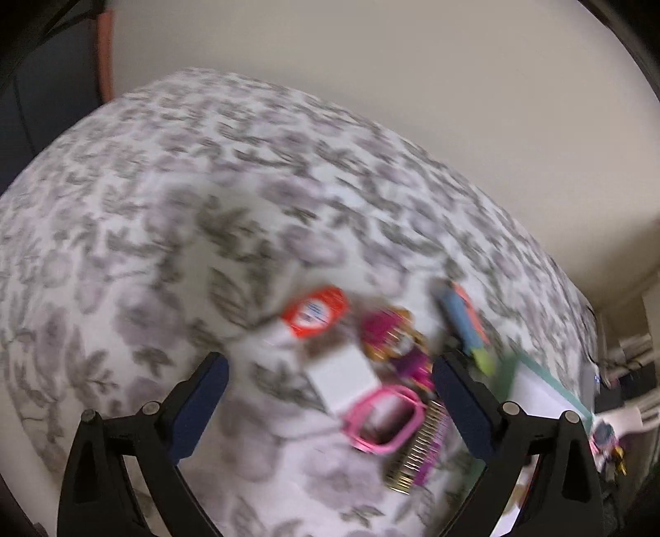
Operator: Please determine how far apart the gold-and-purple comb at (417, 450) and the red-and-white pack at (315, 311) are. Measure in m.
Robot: 0.139 metres
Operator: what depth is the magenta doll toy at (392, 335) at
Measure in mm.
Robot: 187 millimetres
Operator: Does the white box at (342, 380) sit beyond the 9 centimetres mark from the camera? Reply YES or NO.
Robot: YES
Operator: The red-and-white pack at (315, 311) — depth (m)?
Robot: 0.192 metres
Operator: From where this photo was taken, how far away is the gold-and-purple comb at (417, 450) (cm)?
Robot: 15.9 centimetres
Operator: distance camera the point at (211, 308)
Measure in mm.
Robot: 191 millimetres
